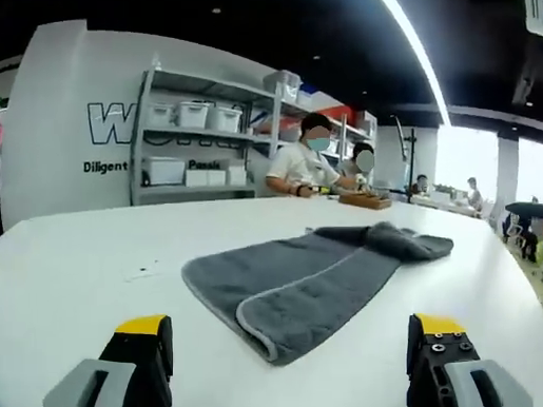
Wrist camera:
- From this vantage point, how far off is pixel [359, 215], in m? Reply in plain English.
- Along the camera's viewing axis, pixel [359, 215] is 0.90 m out.
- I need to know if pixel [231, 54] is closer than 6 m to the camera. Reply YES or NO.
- YES
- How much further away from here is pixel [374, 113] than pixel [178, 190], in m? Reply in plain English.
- How much farther pixel [374, 113] is than pixel [178, 190] from the camera: 3.11 m.
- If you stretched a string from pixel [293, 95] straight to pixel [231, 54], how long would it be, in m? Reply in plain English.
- The 3D distance between pixel [293, 95] and pixel [231, 54] comes to 1.11 m.
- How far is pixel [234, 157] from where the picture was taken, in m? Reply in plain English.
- Pixel [234, 157] sits 3.00 m from the camera.
